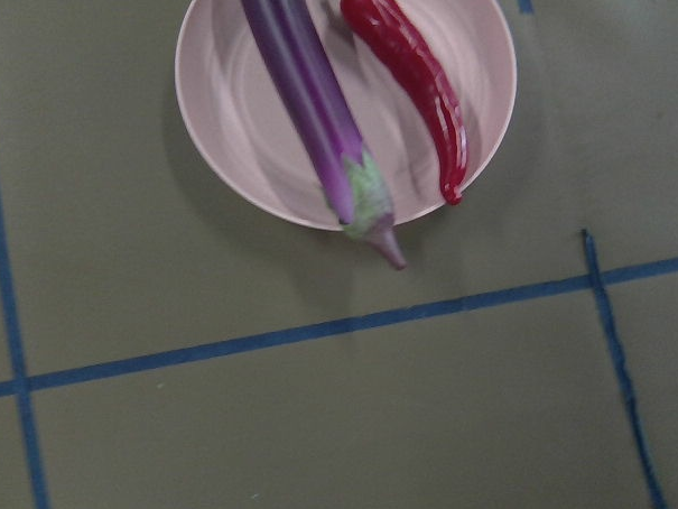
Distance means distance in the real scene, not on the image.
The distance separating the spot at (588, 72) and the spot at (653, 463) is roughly 279 mm.
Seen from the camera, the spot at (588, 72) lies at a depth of 382 mm.
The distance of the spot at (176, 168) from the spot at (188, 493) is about 222 mm.
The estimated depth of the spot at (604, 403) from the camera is 352 mm.
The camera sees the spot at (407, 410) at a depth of 352 mm.
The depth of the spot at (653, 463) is 346 mm.
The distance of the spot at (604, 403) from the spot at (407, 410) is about 135 mm.
